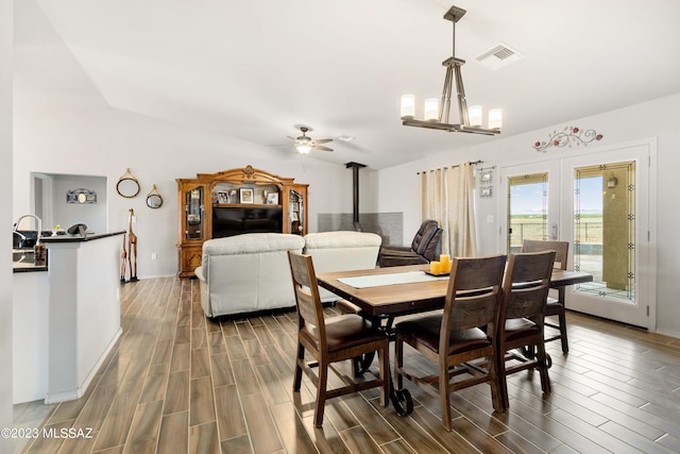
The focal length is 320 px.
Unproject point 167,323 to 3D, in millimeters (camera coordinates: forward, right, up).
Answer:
(3418, -1868, -1046)

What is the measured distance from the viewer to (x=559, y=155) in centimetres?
382

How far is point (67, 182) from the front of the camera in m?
6.64

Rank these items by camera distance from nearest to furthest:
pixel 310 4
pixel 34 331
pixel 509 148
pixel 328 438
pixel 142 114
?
pixel 328 438 < pixel 34 331 < pixel 310 4 < pixel 509 148 < pixel 142 114

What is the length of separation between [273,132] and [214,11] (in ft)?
10.3

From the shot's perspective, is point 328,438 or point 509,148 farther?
point 509,148

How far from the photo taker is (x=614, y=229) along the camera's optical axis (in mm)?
3422

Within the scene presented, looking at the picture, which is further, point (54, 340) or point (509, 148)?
point (509, 148)

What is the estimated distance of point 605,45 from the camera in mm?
2381

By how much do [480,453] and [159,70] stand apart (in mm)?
4828

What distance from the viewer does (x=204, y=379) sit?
225 centimetres

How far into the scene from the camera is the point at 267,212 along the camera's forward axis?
659cm

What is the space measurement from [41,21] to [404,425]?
188 inches

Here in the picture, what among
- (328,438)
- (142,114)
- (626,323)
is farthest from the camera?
(142,114)

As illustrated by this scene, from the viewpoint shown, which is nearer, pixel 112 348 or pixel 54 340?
pixel 54 340

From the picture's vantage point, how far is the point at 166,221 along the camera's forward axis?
20.1 feet

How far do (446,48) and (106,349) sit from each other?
3.80 meters

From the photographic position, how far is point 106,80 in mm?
4477

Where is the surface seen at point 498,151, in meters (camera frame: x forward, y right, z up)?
(4.54, 2.28, 1.08)

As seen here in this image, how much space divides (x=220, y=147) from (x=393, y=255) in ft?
13.6

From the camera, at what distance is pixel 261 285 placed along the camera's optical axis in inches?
142

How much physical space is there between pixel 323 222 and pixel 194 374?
17.2 ft

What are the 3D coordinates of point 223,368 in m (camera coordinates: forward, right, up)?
(2.42, -0.89, -1.08)
